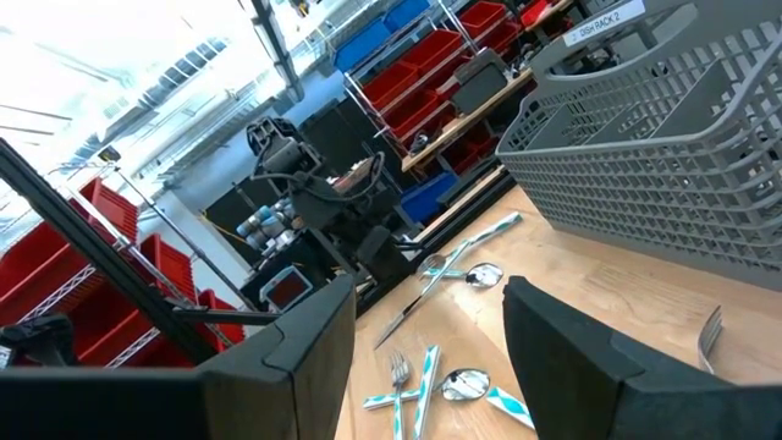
Q1. Left/right offset of the fork at (400, 367) with respect to the end effector?
A1. left 0.3 cm

Q2. The teal-and-white handle at (501, 399) within 50 cm of the fingers' ends? Write 1 for yes and 0 for no.
A2. 1

Q3. How far forward is the fork at (400, 367), measured from the fingertips along where the gripper points?
A3. 31.1 cm

Q4. I want to know how far the patterned handle at (381, 401) is from the camera.
A4. 46.1 cm

